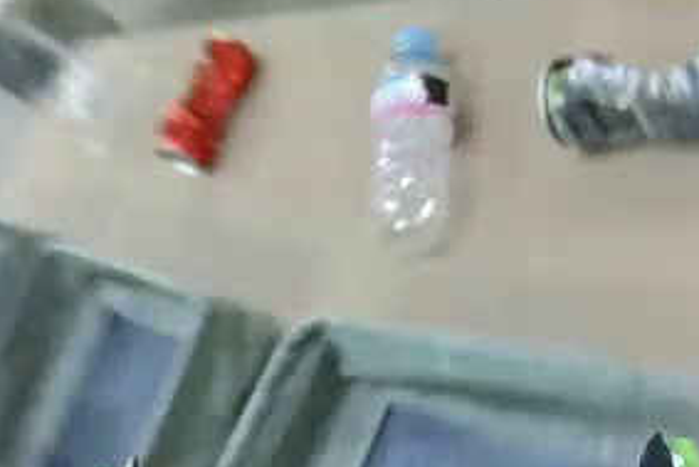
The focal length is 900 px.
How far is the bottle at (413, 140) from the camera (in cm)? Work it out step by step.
True size ~ 4.8 cm
Opposite edges: (377, 141), (451, 139)
Apparent size = sqrt((451 - 377)**2 + (141 - 139)**2) = 74 px
Depth = focal length * true size / apparent size = 900 * 4.8 / 74 = 58.4 cm
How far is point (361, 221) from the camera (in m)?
0.63
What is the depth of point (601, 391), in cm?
37.8
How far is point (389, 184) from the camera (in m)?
0.56
